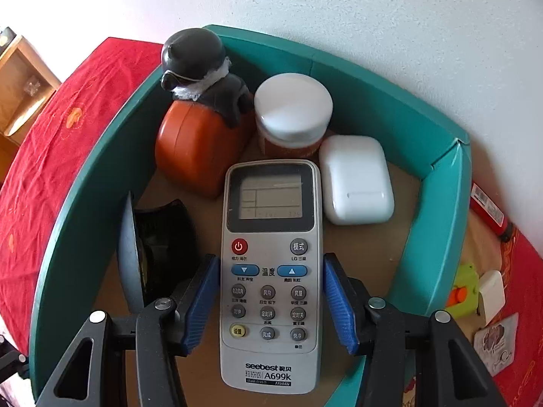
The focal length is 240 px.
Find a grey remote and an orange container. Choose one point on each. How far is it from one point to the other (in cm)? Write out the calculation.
Grey remote: at (272, 323), depth ≈ 10.1 cm
Orange container: at (192, 152), depth ≈ 10.2 cm
Offset in the image plane ≈ 8.9 cm
Depth offset = 10.2 - 10.1 = 0.1 cm
Total distance = √(offset in the image plane² + depth offset²) = √(8.9² + 0.1²) = 8.9 cm
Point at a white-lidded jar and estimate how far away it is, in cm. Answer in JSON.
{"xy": [292, 106], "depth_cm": 10.6}
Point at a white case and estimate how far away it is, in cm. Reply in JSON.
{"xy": [357, 178], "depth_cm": 11.8}
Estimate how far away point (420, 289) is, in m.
0.086
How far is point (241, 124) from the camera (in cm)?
11.6
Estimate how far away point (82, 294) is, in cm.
10.5
